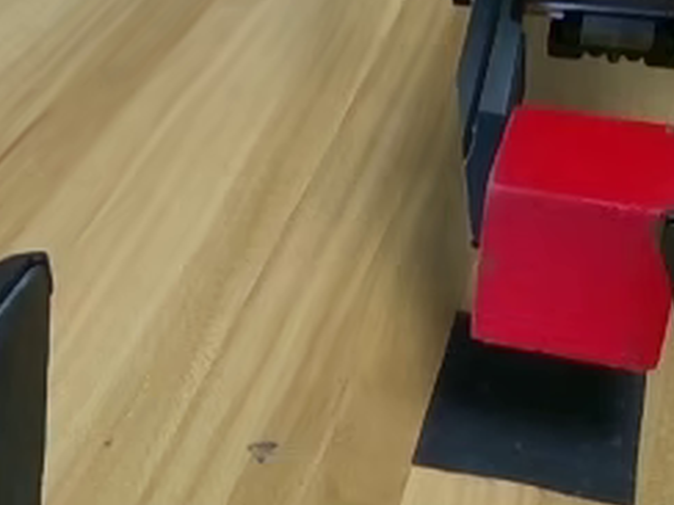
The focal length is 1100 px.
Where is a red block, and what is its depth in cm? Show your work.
Pixel: (570, 274)
Endpoints: (559, 354), (604, 118)
Apparent span = sqrt((604 - 559)**2 + (354 - 118)**2) = 240 px
Physical span ~ 5.4 cm
Distance = focal length * physical span / apparent span = 1100 * 5.4 / 240 = 24.8 cm
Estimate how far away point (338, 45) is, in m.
0.422
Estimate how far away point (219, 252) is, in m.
0.325
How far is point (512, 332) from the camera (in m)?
0.247
